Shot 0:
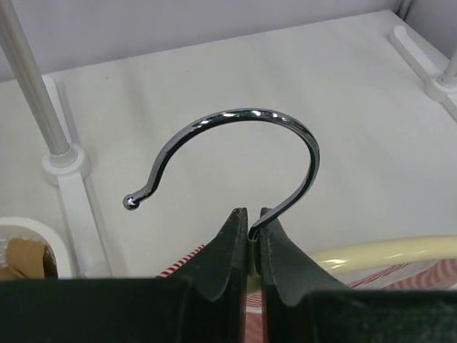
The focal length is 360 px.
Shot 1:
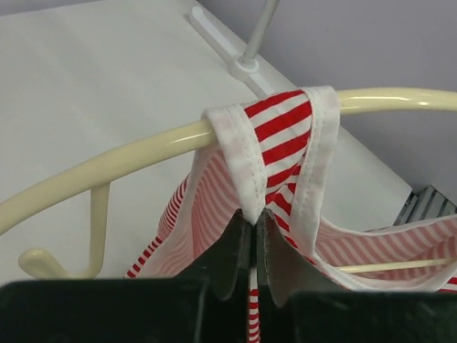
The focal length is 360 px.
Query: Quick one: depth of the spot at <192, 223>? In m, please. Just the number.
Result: 0.174
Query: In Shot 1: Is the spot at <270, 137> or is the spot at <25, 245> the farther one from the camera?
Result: spot at <25, 245>
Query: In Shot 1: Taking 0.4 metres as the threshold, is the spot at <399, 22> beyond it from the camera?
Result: yes
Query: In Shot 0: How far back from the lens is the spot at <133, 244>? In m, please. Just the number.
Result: 0.450
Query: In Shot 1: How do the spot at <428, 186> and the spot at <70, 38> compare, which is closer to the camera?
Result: spot at <70, 38>
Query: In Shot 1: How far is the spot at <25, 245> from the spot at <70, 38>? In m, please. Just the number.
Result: 0.377
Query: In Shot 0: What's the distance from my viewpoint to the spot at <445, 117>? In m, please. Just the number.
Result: 0.606
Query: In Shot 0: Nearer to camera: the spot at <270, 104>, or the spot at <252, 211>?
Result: spot at <252, 211>
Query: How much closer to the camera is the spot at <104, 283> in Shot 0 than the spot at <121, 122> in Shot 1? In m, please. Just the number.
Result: 0.518
